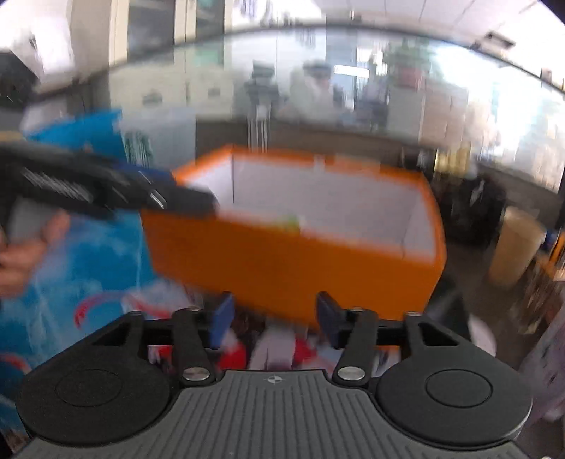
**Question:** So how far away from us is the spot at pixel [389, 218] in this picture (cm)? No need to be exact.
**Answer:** 34 centimetres

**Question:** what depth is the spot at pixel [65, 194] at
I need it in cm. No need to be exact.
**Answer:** 10 centimetres

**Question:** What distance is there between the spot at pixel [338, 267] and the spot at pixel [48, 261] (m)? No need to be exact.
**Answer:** 0.42 metres

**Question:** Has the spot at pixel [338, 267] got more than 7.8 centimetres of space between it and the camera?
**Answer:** Yes

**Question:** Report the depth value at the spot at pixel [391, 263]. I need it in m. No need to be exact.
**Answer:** 0.16 metres

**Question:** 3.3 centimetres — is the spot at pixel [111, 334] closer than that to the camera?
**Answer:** No

